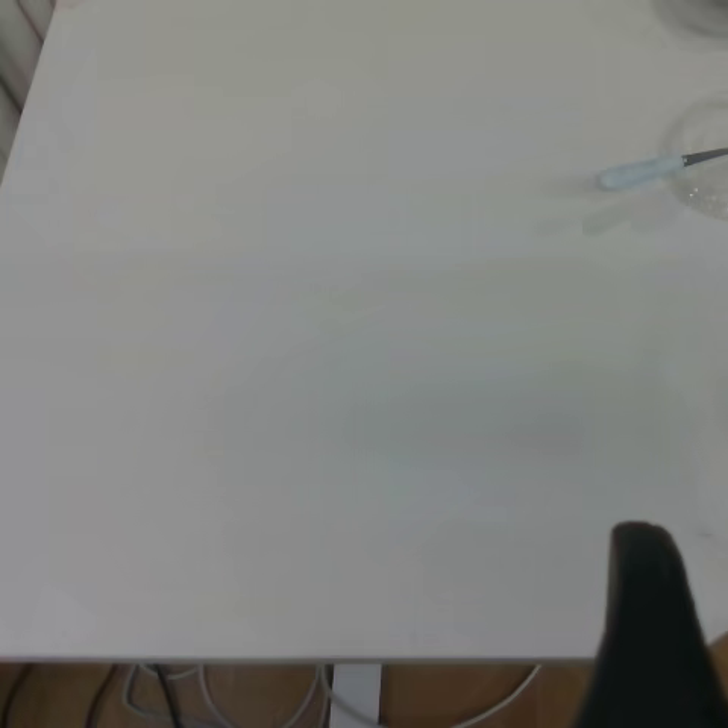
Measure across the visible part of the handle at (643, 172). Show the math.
Actual span ~ 5.3 cm
Edge pixels: (600, 183), (683, 162)
Span in pixels = sqrt((683 - 600)**2 + (183 - 162)**2) = 86 px
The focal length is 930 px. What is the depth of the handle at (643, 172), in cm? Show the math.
Distance = focal length * actual span / span in pixels = 930 * 5.3 / 86 = 57.3 cm
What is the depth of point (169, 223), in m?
0.564
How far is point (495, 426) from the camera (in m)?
0.499
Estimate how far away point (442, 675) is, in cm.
124.1
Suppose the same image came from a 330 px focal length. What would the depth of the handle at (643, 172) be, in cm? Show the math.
Distance = focal length * actual span / span in pixels = 330 * 5.3 / 86 = 20.3 cm
